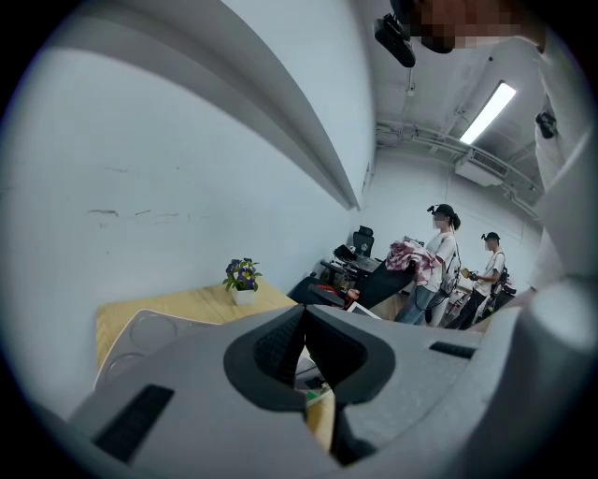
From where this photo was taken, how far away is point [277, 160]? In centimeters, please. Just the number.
60.8

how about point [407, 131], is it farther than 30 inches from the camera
Yep.

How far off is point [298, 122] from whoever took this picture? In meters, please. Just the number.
0.541

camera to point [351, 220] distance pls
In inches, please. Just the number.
103.9

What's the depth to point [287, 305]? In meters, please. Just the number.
0.504

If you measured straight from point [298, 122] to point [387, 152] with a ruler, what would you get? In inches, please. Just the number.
126.9

